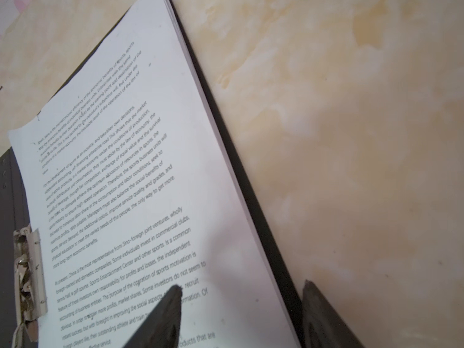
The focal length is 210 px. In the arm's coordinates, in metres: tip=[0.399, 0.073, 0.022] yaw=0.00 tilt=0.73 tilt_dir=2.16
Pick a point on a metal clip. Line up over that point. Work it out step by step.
Metal clip: pixel (30, 299)
Going straight down, the gripper lands at: (246, 287)
Gap right in the picture ≈ -0.202 m
Gap up in the picture ≈ -0.035 m
Picture right, in the arm's axes = (cos(yaw), sin(yaw)) = (cos(0.00), sin(0.00)) = (1.000, 0.000)
Picture up, in the arm's axes = (-sin(yaw), cos(yaw)) = (0.000, 1.000)
Move = gap right × picture right + gap up × picture up = -0.202 × (1.000, 0.000) + (-0.035) × (0.000, 1.000) = (-0.202, -0.035) m
New position = tip + move = (0.399, 0.073) + (-0.202, -0.035) = (0.197, 0.038) m
Length of the move = √((-0.202)² + (-0.035)²) = 0.205 m
Lined up to begin with (within 0.02 m)? 0.205 ≥ 0.02, so no
